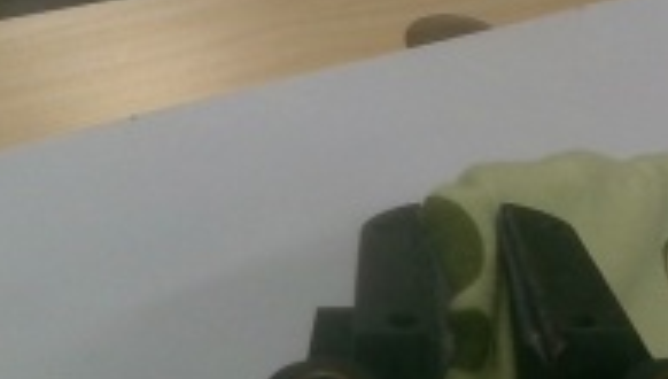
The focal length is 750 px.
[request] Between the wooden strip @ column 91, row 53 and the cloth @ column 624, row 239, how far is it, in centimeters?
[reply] I'd say 23.3 cm.
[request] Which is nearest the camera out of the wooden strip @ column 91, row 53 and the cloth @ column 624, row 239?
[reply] It's the cloth.
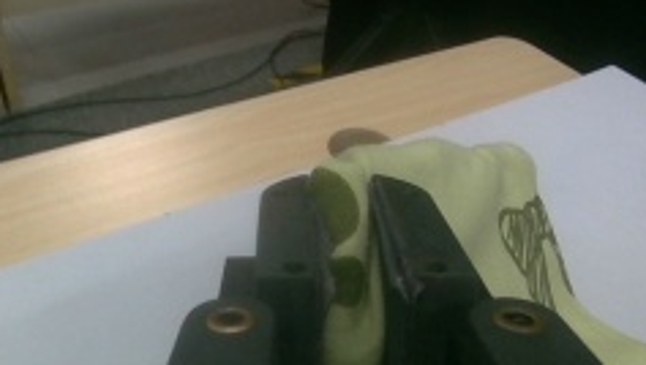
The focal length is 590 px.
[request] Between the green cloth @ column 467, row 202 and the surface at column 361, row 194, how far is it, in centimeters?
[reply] I'd say 4.2 cm.
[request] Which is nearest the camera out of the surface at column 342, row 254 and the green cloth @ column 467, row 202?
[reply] It's the surface at column 342, row 254.
